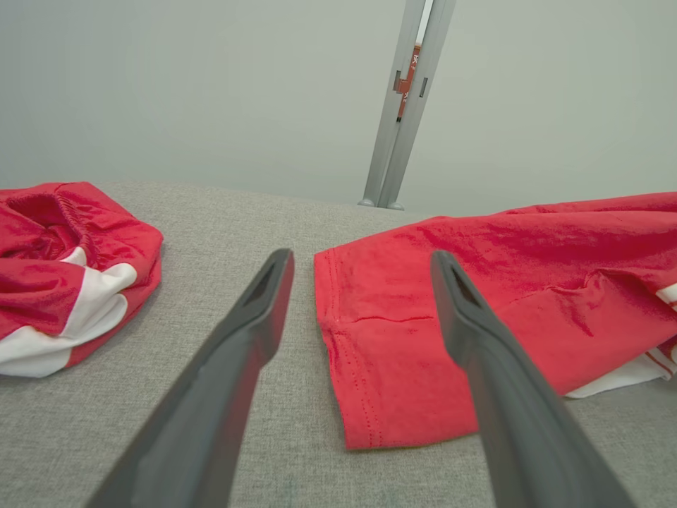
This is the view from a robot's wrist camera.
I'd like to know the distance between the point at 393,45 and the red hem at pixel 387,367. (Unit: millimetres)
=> 578 millimetres.
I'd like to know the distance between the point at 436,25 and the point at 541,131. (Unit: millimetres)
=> 312 millimetres.
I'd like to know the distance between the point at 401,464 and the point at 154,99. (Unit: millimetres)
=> 682 millimetres.
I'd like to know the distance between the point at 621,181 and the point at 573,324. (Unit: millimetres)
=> 750 millimetres.
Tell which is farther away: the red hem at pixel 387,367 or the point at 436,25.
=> The point at 436,25.
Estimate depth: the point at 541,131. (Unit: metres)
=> 0.686 metres.
